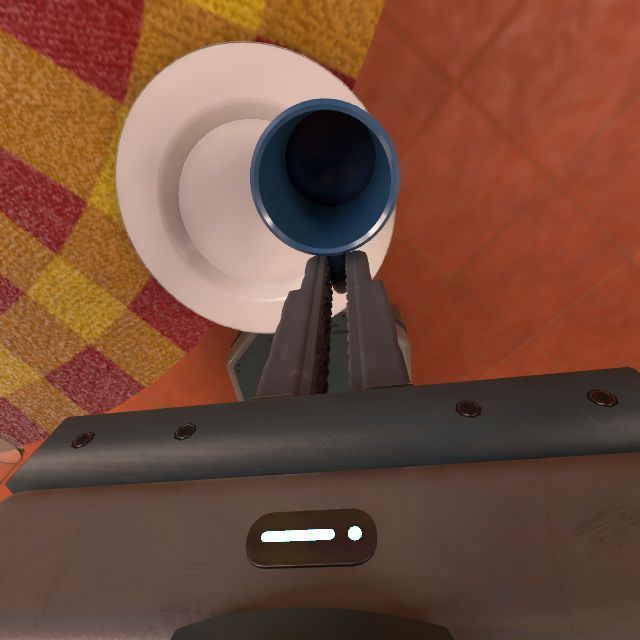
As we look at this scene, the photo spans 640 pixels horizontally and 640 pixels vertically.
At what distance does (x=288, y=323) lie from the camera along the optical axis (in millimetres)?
136

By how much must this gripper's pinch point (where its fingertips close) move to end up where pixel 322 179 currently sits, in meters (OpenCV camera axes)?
(-0.009, -0.066, 0.031)

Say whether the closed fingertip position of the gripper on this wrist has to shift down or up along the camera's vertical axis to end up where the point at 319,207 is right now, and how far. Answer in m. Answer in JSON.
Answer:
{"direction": "up", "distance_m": 0.049}

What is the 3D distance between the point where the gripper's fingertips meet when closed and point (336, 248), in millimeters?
24

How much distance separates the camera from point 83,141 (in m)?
0.308

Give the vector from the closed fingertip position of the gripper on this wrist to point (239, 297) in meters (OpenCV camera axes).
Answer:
(-0.091, 0.005, 0.150)

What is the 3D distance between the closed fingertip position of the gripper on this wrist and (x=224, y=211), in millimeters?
170

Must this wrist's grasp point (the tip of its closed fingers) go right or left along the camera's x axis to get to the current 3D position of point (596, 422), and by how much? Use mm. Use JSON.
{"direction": "right", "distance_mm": 37}

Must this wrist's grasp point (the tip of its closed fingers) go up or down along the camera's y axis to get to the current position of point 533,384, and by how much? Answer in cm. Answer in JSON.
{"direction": "down", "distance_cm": 4.0}

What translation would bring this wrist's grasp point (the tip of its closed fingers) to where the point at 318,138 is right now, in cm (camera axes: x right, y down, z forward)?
(-1.2, -8.7, 1.9)

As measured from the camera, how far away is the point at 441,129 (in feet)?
3.183

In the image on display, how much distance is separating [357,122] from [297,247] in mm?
96

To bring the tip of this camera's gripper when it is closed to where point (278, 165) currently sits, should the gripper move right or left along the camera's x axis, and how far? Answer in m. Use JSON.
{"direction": "left", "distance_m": 0.035}

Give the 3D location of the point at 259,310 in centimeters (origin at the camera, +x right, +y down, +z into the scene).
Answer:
(-6.1, -1.0, 36.0)

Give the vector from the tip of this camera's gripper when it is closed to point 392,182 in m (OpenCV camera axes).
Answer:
(0.023, -0.036, -0.041)

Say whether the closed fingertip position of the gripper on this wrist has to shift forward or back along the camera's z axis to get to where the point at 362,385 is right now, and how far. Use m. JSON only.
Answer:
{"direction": "back", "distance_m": 0.108}

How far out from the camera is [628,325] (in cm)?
122.8

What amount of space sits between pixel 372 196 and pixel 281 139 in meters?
0.060

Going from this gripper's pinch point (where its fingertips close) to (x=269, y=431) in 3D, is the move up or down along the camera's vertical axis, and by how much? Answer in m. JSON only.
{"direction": "down", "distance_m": 0.050}
